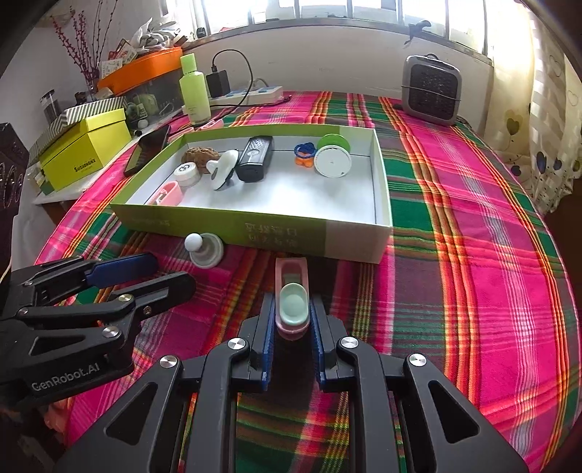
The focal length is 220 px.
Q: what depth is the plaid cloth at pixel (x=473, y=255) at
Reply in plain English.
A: The plaid cloth at pixel (x=473, y=255) sits about 13.4 cm away.
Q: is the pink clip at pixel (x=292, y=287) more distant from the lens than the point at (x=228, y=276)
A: No.
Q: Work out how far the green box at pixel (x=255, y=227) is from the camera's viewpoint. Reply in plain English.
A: Depth: 13.9 cm.
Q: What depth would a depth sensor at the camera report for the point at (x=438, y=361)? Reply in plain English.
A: Close to 9.4 cm.
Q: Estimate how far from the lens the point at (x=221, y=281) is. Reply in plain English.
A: About 14.5 cm.
